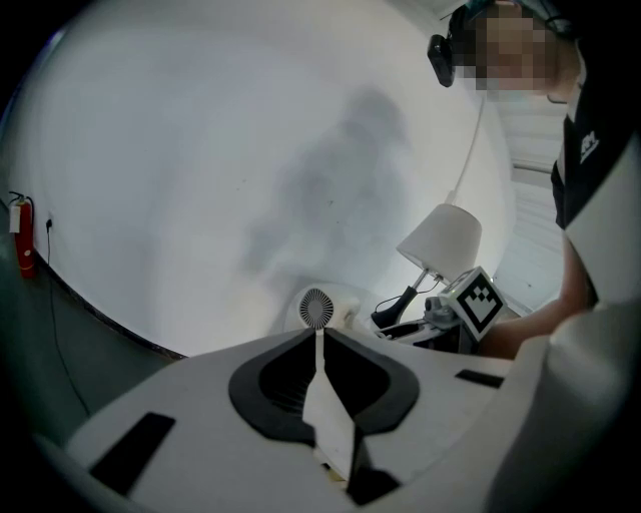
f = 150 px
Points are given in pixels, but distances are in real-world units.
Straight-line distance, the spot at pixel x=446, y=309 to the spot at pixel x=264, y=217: 17.4 inches.
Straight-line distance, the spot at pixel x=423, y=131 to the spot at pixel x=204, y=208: 32.1 inches.
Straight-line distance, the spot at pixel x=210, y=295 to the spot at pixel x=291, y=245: 12.6 inches.
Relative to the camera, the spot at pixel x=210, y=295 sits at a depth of 16.9 inches.
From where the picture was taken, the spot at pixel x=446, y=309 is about 6.2 inches away.
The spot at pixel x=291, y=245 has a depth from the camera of 18.0 inches.
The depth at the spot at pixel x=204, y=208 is 13.5 inches.
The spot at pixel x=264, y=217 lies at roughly 16.0 inches from the camera.
